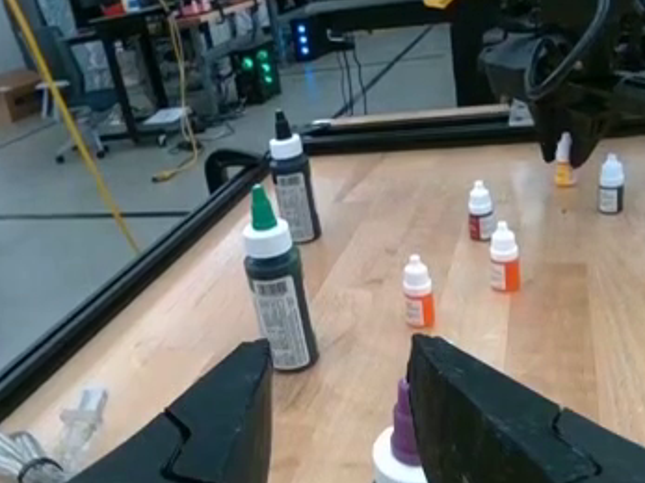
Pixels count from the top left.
measured fingertip distance to the purple-capped bottle located at <402, 465> - 4.9 inches
